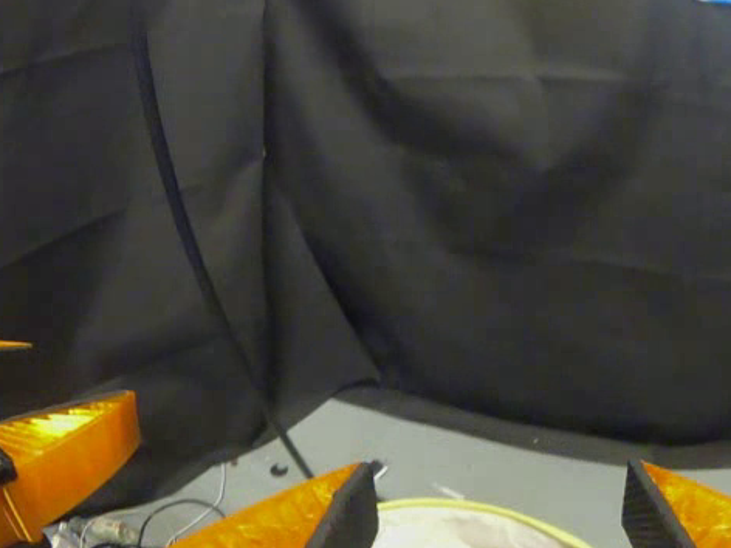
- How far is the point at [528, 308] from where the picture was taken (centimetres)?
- 82.3 centimetres.
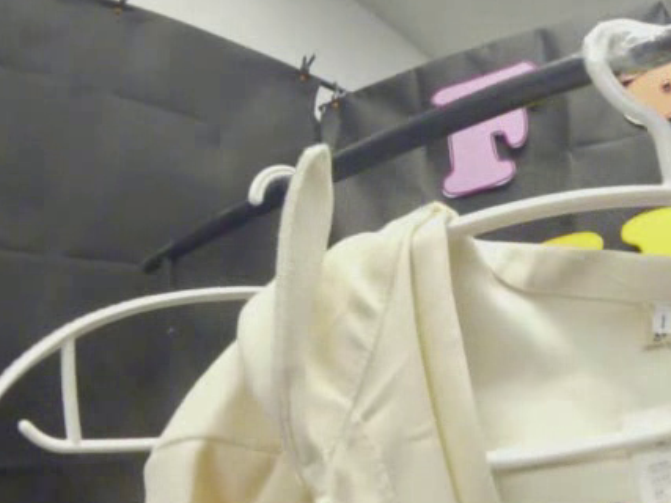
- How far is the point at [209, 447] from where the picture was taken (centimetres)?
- 13.5 centimetres.
